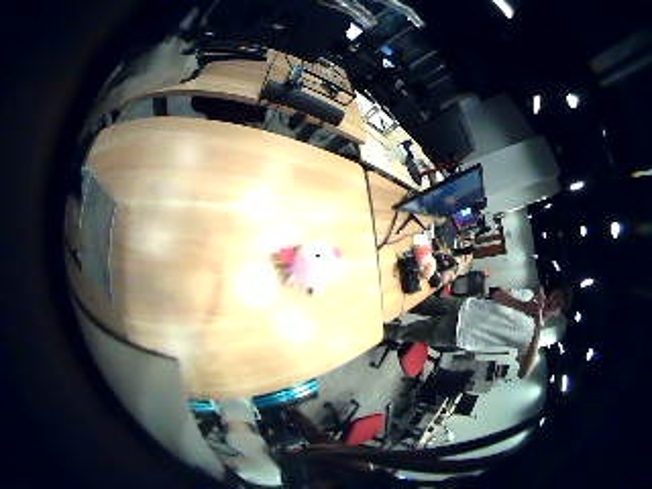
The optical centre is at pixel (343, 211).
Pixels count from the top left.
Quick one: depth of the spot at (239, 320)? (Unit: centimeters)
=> 26.9 cm
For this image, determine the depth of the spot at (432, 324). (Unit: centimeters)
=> 87.3 cm
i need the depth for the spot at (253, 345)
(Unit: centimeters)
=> 26.9 cm
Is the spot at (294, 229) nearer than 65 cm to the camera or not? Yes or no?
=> yes
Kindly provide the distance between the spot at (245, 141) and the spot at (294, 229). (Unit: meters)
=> 0.302 m
